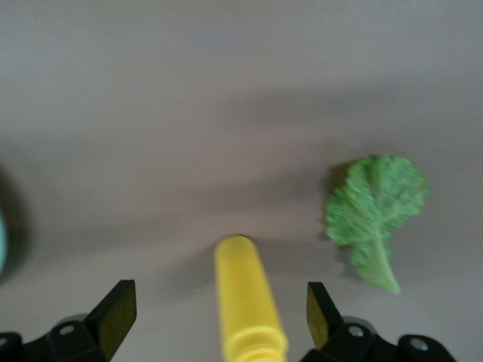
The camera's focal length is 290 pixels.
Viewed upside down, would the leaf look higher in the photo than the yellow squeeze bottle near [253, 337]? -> No
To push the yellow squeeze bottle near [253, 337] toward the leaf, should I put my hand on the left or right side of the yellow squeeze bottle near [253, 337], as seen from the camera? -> Left
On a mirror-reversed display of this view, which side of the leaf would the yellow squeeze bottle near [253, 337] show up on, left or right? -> Right
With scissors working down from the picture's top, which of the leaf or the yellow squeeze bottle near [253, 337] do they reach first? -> The leaf
